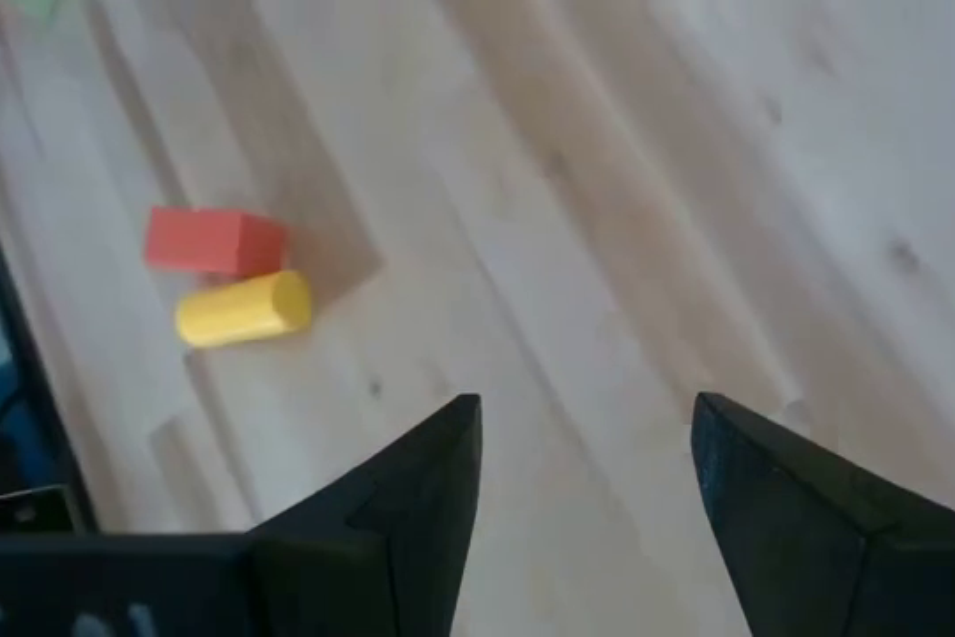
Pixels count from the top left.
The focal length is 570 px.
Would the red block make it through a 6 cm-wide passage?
Yep
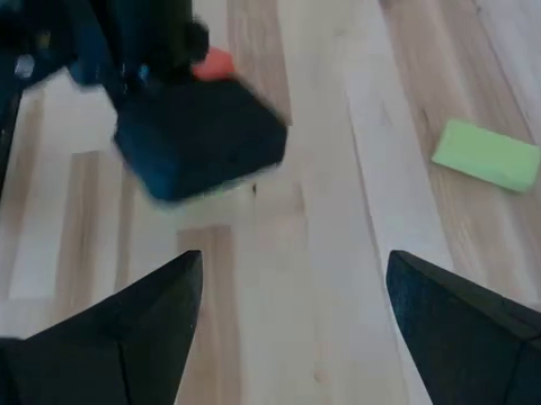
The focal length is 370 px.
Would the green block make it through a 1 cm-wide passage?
Nope
